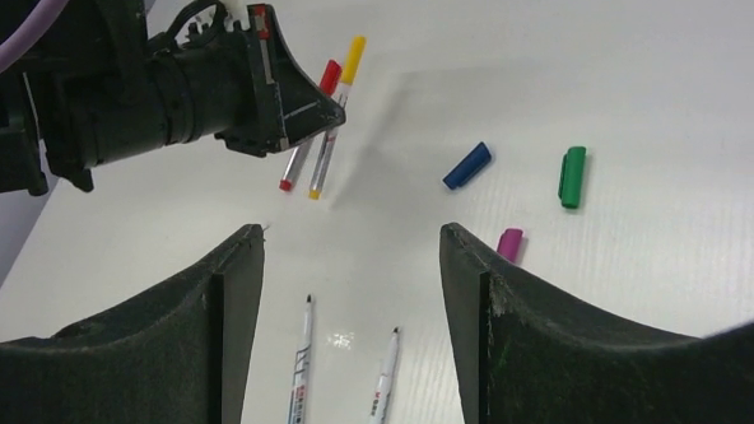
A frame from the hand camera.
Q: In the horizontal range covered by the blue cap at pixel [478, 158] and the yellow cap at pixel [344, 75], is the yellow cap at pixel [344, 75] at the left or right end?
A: left
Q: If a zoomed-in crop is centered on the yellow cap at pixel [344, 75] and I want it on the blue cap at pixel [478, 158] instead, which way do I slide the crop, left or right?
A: right
